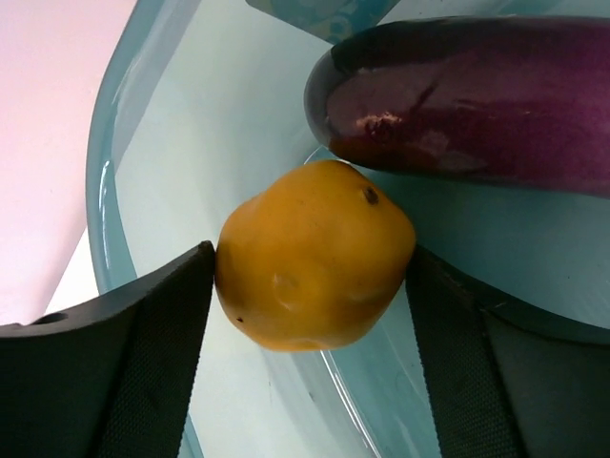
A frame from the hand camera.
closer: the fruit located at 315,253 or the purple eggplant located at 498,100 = The purple eggplant
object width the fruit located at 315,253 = 67 mm
